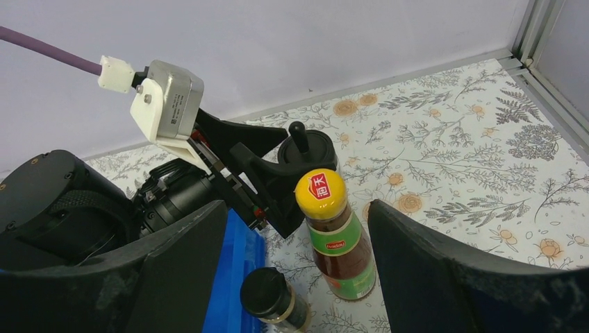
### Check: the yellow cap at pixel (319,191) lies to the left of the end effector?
nope

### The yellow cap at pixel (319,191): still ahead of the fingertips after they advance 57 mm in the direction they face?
nope

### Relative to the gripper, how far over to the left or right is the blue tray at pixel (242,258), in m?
0.054 m to the left

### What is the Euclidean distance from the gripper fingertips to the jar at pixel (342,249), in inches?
3.7 in

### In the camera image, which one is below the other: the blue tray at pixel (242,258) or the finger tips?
the blue tray at pixel (242,258)

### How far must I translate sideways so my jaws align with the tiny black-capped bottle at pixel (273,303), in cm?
1.9 cm to the left

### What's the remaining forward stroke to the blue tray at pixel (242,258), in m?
0.041 m

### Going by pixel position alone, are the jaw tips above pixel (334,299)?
yep

